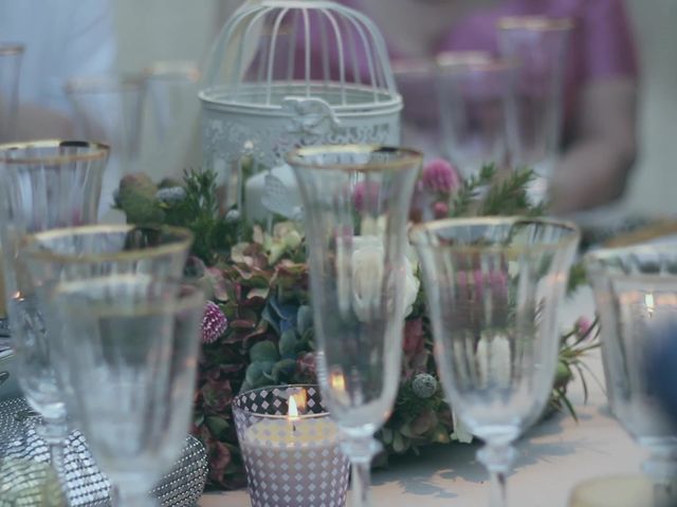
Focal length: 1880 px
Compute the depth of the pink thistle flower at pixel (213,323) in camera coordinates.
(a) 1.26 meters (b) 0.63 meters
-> a
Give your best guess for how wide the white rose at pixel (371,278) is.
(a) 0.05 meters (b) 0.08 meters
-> a
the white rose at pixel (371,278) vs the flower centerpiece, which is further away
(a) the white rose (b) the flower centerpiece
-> b
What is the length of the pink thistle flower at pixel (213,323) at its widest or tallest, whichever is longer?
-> 0.03 meters
